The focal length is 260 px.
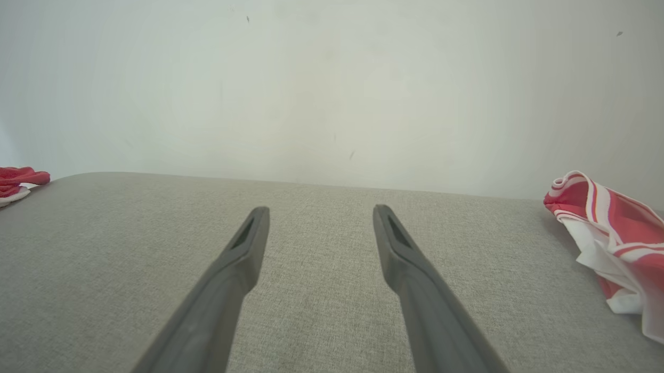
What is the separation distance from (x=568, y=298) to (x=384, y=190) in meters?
0.220

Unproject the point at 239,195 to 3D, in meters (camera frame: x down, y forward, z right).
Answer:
(0.010, 0.327, -0.117)

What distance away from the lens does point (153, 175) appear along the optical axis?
418 millimetres

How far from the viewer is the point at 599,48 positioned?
0.365 m

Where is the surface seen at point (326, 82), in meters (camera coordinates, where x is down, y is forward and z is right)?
(-0.188, 0.480, -0.011)

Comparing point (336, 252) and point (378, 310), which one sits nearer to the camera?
point (378, 310)

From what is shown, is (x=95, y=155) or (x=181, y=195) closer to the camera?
(x=181, y=195)

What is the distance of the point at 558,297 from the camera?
0.172 meters

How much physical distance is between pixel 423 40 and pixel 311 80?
0.644 ft

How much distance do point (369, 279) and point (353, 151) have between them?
0.353 meters

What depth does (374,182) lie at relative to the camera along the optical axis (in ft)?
1.717

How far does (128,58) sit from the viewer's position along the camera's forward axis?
56.5cm

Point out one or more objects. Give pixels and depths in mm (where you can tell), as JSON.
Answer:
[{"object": "pale wall", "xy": [330, 75], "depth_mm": 474}, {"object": "garment", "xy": [10, 177]}]

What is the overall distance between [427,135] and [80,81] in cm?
82.0

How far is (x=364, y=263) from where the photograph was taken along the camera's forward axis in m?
0.204

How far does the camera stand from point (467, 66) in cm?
41.8

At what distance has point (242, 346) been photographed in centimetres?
14.4

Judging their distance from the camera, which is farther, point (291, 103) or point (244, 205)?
point (291, 103)
